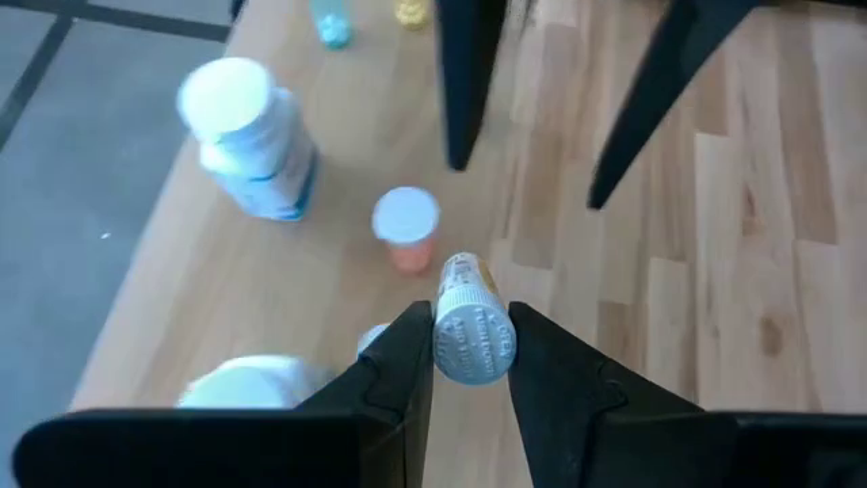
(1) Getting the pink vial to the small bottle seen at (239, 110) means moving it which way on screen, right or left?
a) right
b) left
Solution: b
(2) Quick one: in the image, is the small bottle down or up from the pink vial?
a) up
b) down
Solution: a
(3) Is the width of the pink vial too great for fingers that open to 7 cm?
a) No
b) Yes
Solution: a
